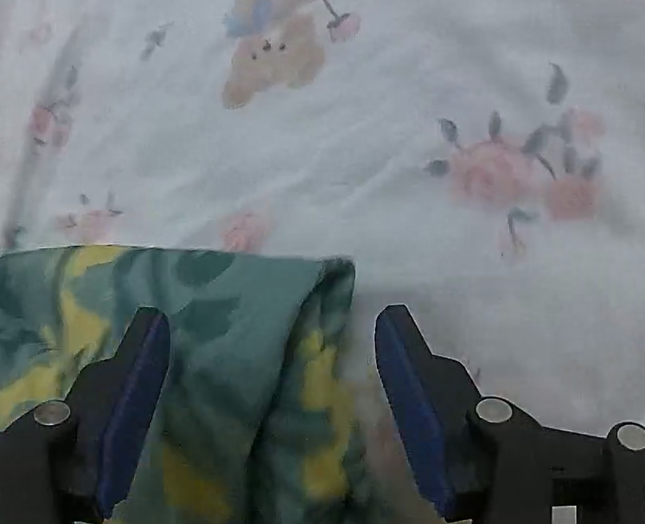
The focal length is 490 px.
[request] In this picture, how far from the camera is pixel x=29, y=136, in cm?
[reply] about 25.6 centimeters
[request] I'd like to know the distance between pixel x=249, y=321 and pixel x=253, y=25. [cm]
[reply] about 12.3 centimeters
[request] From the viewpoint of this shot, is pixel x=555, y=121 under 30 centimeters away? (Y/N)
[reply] Y
